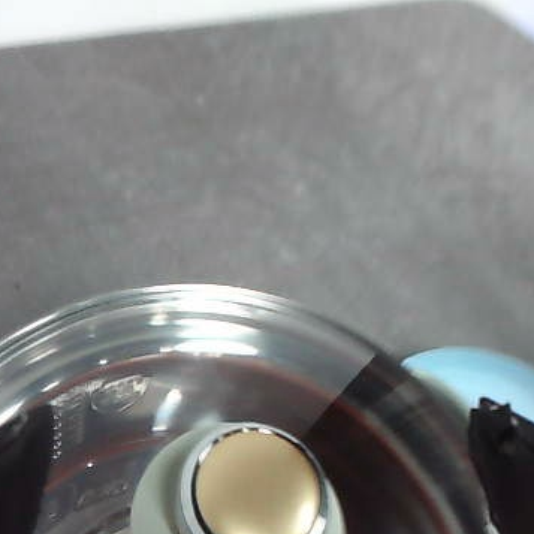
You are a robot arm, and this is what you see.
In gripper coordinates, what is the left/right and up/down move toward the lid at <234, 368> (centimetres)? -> left 1.4, down 8.0
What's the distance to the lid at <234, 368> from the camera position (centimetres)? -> 32.7
